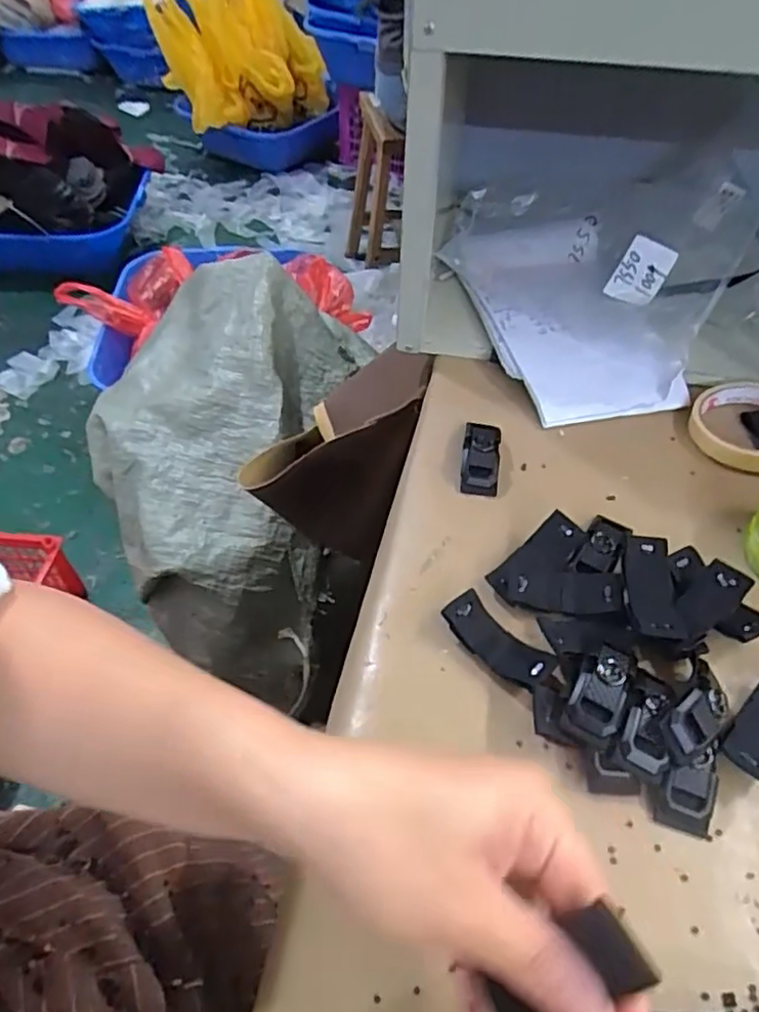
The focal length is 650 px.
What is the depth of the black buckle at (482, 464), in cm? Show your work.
Edges: (484, 424), (477, 496)
Actual size ≈ 5.0 cm
Size in the image = √((484 - 477)² + (496 - 424)²) = 72 px
Distance = focal length · actual size / size in the image = 650 · 5.0 / 72 = 45.1 cm
